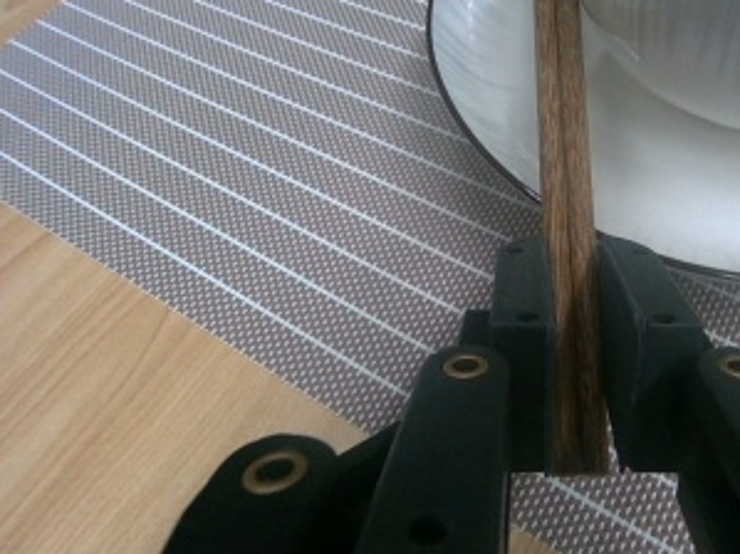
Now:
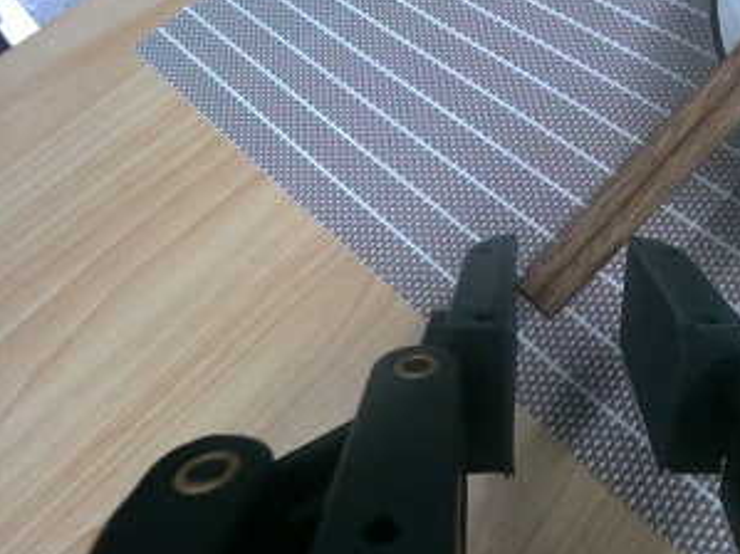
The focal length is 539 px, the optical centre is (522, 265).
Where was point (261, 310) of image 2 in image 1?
[53, 362]
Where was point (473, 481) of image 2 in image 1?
hidden
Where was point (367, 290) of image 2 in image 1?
[162, 323]
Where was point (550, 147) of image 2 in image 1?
[328, 168]
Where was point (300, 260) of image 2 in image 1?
[94, 308]
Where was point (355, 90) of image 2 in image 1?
[142, 142]
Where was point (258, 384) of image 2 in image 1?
[53, 432]
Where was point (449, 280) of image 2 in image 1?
[241, 299]
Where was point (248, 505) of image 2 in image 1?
on the gripper
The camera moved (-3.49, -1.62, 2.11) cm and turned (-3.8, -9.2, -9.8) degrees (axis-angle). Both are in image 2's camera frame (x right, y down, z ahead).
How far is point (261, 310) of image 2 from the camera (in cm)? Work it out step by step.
In image 1: (53, 362)
Lens distortion: small
Without the rotation = (53, 362) rotated by (3.8, 9.2, 9.8) degrees = (184, 252)
Parallax in x = 184 - 261 = -77 px
Pixels from centre = 184 - 522 = -338 px
Depth = (focal length * move right - pixels from centre * move ahead) / parallax = (539 * (-3.49) - (-338) * 2.11) / (-77) = (-1881.11 - (-713.18)) / (-77) = -1167.93 / (-77) = 15.2 cm
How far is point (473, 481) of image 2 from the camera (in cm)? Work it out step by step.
In image 1: hidden, so can't triangulate
Depth by eye ~ 12.0 cm
